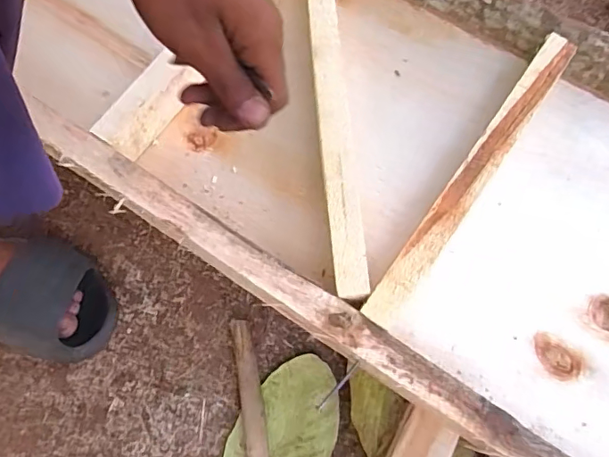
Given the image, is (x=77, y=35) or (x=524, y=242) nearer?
(x=524, y=242)

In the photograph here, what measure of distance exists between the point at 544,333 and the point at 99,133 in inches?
21.59

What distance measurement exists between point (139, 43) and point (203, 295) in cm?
35.0

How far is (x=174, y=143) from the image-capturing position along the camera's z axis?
63.5 cm

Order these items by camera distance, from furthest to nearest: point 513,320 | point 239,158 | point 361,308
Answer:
1. point 239,158
2. point 513,320
3. point 361,308

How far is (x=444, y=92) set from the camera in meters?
0.648

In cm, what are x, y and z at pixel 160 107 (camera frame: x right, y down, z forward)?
(-17.4, -14.6, 60.5)

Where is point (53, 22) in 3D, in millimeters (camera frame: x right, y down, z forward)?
(-352, -288, 704)

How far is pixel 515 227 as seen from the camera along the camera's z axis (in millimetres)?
599

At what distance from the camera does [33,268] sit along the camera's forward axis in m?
0.604

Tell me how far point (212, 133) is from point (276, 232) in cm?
15.8

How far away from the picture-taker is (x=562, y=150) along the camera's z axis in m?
0.629

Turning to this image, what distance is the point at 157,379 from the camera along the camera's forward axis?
577 millimetres

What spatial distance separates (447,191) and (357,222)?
102 mm

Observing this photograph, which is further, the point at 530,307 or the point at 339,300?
the point at 530,307

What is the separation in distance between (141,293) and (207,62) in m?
0.406

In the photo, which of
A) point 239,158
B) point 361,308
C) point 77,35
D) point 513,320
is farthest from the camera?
point 77,35

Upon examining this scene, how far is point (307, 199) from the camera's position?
60.5cm

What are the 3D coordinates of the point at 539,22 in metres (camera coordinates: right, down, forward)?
(0.296, -0.259, 0.632)

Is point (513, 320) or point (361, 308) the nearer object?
point (361, 308)

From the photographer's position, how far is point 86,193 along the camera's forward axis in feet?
2.153

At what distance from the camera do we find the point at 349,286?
1.694 feet

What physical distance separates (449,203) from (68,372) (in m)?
0.473
